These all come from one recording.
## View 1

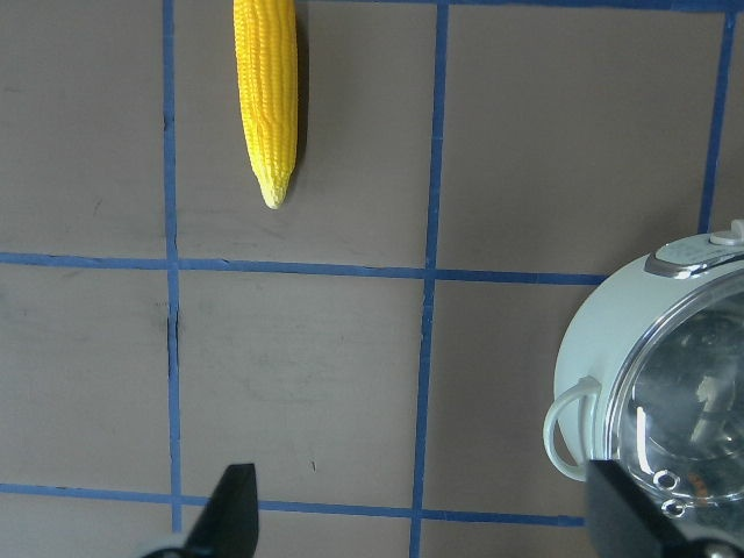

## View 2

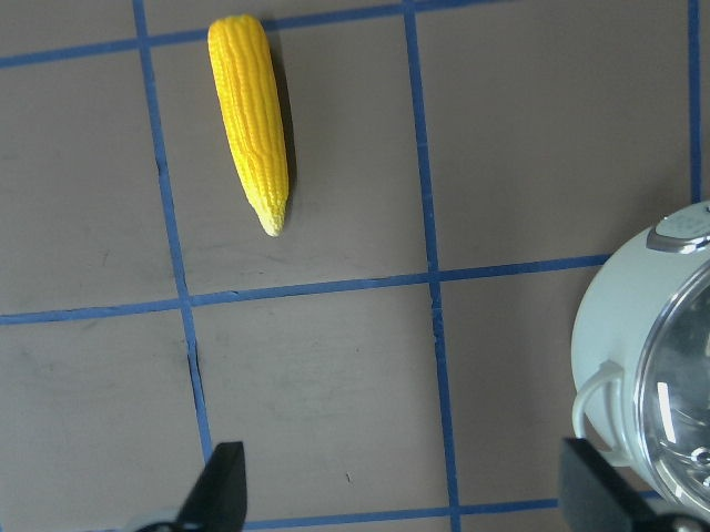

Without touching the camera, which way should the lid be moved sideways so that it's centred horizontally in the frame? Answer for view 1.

Left

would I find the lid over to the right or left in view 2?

Right

